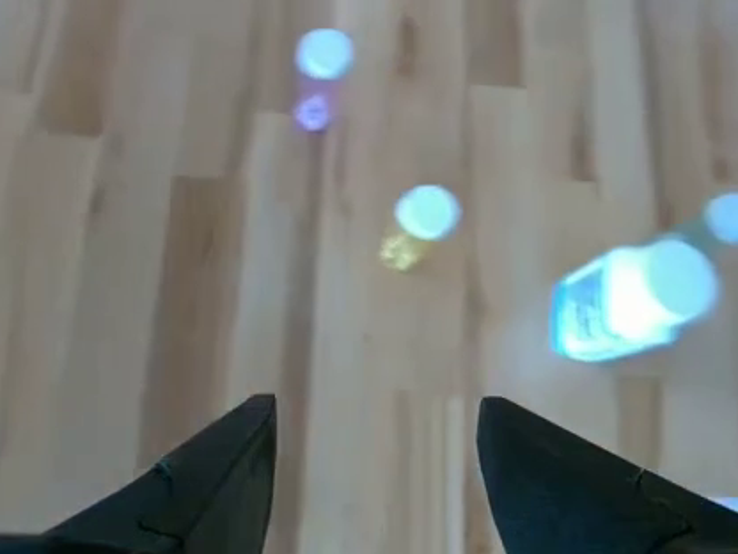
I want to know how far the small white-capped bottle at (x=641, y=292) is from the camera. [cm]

approx. 27 centimeters

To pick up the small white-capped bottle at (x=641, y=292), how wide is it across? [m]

approx. 0.05 meters

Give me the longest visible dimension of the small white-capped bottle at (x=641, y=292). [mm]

approx. 88 millimeters

